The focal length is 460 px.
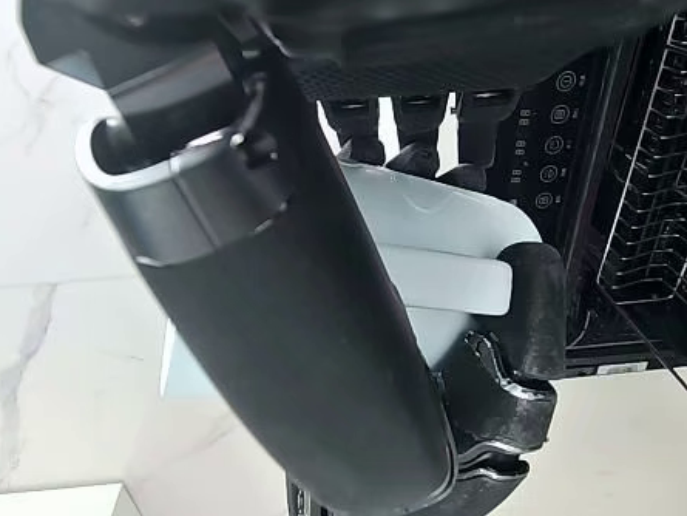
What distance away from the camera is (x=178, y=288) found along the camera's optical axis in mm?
63

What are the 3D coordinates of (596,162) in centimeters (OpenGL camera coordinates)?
(21.8, 8.2, -39.2)

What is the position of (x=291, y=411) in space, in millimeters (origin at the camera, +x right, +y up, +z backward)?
(-9, -25, -79)

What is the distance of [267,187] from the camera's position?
5.8cm

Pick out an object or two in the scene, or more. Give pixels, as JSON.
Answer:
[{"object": "mug", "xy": [436, 255]}]

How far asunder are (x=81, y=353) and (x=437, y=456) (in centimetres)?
74.7

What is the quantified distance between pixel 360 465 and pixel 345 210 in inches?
1.98

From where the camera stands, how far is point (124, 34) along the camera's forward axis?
0.051 m

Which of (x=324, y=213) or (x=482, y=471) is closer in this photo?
(x=324, y=213)

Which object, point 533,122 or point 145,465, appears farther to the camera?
point 145,465

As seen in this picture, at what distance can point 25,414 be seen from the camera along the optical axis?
777 mm

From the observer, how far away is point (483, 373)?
0.351 ft

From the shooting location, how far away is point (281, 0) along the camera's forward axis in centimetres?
4.7

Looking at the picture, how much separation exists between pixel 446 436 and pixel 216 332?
58mm

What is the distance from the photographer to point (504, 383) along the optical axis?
105mm

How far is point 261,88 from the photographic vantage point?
2.17 inches

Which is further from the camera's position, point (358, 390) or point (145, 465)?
point (145, 465)

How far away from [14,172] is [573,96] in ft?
2.001
